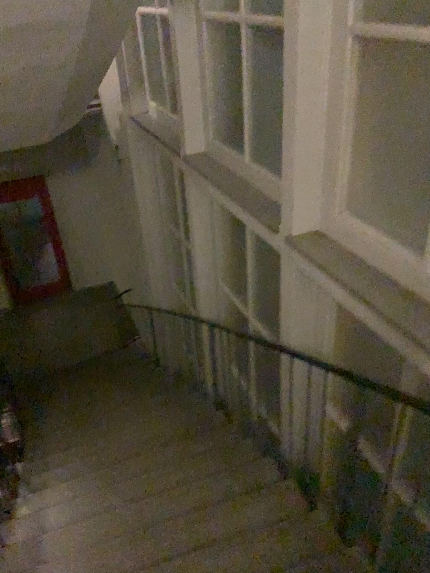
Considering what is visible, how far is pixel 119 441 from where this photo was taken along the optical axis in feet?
13.1

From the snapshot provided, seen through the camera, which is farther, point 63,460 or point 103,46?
point 63,460

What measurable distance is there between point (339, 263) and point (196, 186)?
203 centimetres

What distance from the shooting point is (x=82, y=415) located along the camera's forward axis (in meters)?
4.84

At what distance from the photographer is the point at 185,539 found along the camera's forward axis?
244cm

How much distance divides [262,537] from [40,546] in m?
1.17

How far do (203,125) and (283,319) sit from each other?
1731mm

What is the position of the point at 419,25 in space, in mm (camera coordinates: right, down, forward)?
(716, -917, 1728)

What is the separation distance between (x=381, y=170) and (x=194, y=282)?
2.69 m

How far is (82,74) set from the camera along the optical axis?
3.80 meters

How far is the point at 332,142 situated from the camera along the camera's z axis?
2.34m

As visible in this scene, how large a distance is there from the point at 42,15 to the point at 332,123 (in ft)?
5.71

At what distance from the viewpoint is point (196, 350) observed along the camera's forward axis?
4.77 m

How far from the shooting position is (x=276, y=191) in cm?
305

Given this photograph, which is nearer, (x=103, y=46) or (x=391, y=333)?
(x=391, y=333)

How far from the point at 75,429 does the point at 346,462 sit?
2961mm

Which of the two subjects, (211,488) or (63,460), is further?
(63,460)

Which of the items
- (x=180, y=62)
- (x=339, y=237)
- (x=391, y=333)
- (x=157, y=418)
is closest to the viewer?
(x=391, y=333)

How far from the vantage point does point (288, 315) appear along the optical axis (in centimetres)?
301

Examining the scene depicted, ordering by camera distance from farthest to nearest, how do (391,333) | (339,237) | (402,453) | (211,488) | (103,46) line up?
1. (103,46)
2. (211,488)
3. (402,453)
4. (339,237)
5. (391,333)

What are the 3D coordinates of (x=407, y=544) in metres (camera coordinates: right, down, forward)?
(0.90, 1.20, 2.32)

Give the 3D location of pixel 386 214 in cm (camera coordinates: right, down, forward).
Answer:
(76, -32, 219)

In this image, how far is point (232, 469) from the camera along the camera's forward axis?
310cm
